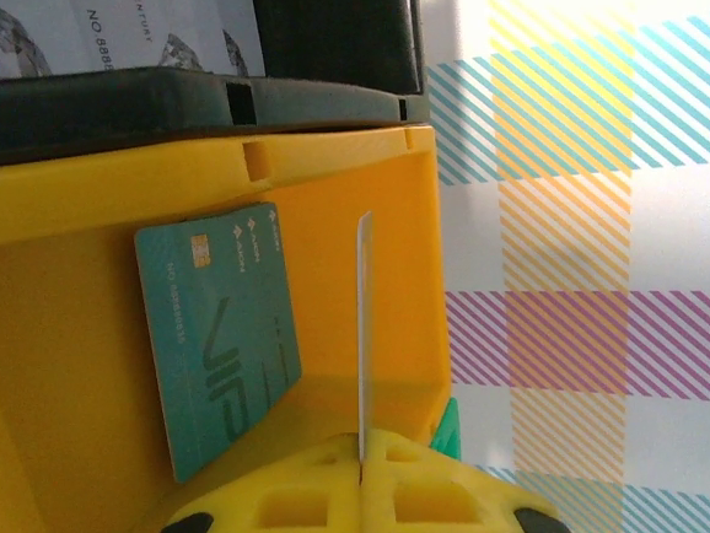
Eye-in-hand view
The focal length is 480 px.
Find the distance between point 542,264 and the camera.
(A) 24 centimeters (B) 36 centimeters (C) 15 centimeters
(B)
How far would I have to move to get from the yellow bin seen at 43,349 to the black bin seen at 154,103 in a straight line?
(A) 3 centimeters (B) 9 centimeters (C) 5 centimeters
(B)
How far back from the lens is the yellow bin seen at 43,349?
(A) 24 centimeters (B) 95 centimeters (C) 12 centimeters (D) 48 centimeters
(C)
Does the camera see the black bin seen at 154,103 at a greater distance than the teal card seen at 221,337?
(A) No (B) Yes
(A)
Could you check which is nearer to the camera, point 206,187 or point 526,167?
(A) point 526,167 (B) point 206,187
(B)
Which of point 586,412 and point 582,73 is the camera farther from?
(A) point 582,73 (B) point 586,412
(B)
